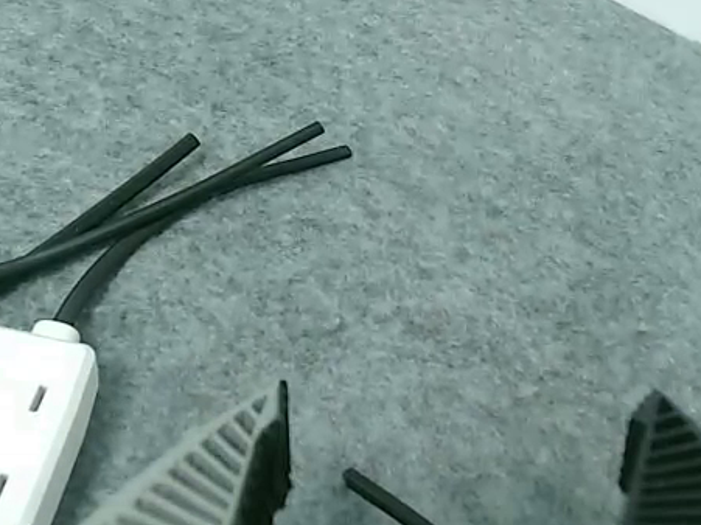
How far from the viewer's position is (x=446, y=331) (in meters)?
0.197

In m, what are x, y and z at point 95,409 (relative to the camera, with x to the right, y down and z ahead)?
(-0.059, 0.034, 0.162)

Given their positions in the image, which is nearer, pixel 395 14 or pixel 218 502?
pixel 218 502

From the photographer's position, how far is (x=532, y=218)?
22.9 cm

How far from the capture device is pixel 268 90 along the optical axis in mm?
232

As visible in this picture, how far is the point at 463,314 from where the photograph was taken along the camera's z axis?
0.202 metres

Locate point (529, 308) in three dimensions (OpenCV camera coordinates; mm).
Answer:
(54, 14, 209)

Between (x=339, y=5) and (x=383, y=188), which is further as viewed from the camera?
(x=339, y=5)

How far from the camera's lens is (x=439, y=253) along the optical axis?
0.694 feet

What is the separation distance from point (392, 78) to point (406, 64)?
0.010 m

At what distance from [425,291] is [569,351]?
0.151 feet

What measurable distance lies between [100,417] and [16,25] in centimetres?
13.1

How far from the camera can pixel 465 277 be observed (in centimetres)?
20.9

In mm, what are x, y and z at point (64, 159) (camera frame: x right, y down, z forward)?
(-79, -29, 197)

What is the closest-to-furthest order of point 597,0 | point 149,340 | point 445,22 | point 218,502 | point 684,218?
1. point 218,502
2. point 149,340
3. point 684,218
4. point 445,22
5. point 597,0

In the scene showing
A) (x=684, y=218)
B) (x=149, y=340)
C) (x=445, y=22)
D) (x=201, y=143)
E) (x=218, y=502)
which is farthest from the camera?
(x=445, y=22)

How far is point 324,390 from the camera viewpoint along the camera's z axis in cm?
17.8

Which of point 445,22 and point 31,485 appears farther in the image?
point 445,22

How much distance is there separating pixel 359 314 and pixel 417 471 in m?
0.045

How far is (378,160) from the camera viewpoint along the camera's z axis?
0.227 metres

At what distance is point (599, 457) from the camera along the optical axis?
18.7cm

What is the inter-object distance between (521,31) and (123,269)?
0.617ft
